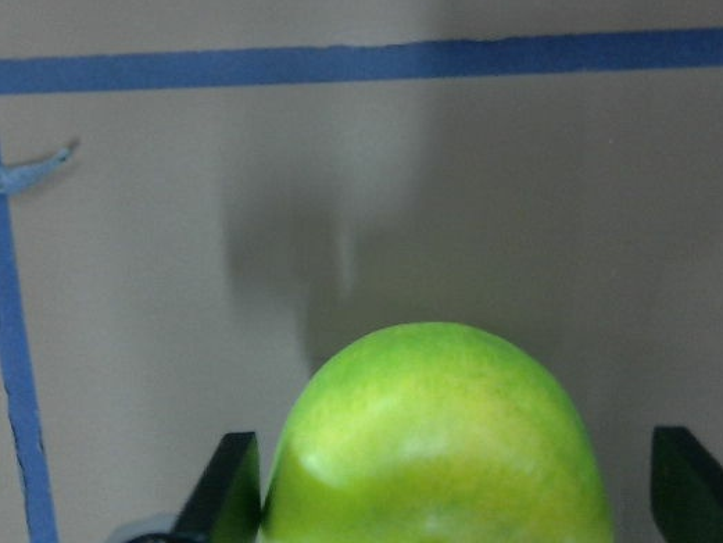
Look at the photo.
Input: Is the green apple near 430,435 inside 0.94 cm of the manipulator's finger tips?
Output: no
